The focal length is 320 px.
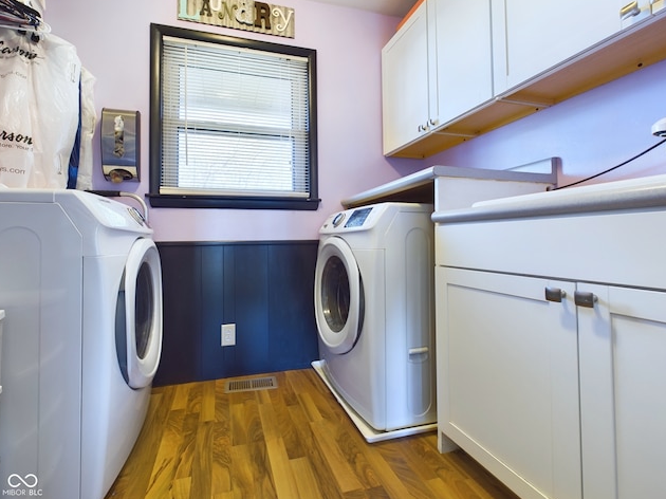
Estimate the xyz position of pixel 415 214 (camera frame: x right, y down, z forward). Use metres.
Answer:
(0.35, -0.15, 1.32)

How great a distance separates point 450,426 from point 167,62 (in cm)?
229

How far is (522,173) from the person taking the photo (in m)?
1.30

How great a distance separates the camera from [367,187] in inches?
86.1

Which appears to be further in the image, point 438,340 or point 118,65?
point 118,65

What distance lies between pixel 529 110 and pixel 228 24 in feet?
5.74

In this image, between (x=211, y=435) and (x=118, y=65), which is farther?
(x=118, y=65)

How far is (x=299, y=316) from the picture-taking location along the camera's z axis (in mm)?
2019

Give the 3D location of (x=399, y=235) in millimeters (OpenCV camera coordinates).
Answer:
(268, -58, 1288)

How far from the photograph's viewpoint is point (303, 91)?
2081 millimetres

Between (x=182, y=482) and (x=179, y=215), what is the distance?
1.31m

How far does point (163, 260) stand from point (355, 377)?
1.24 m

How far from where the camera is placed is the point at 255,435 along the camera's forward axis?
1297 mm

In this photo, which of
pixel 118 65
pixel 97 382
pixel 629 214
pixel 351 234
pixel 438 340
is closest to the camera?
pixel 629 214

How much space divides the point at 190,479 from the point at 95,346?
0.56 meters

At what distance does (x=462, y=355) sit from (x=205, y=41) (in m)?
2.14

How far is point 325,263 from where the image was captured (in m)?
1.73

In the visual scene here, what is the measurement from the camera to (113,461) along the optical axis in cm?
98

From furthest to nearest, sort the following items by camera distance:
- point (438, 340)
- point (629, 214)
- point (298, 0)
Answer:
point (298, 0)
point (438, 340)
point (629, 214)

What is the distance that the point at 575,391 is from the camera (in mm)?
702

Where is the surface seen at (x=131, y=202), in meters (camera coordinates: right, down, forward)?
(-1.12, -0.26, 1.76)

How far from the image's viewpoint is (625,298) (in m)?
0.62
